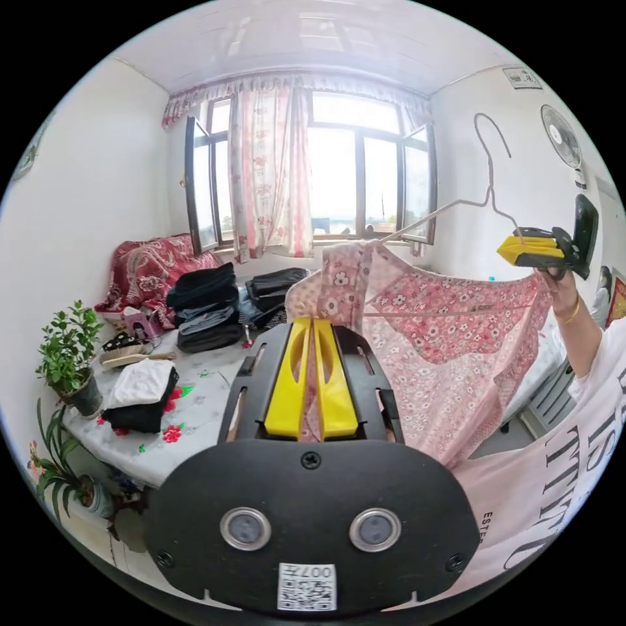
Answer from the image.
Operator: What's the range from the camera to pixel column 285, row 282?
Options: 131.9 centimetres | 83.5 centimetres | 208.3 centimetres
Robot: 83.5 centimetres
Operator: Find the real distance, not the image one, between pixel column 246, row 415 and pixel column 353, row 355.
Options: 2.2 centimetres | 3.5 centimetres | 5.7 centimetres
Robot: 5.7 centimetres
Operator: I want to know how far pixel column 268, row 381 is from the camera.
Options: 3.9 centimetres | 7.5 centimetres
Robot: 7.5 centimetres
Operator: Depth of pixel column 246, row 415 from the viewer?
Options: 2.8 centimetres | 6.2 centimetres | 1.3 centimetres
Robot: 6.2 centimetres
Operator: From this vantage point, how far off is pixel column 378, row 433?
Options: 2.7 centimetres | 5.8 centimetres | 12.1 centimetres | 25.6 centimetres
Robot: 5.8 centimetres
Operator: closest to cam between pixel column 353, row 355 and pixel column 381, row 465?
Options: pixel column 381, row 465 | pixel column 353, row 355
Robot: pixel column 381, row 465
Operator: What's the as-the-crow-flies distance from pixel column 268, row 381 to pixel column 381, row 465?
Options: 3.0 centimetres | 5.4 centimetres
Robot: 5.4 centimetres
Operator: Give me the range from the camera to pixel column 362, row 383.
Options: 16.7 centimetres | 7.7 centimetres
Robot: 7.7 centimetres
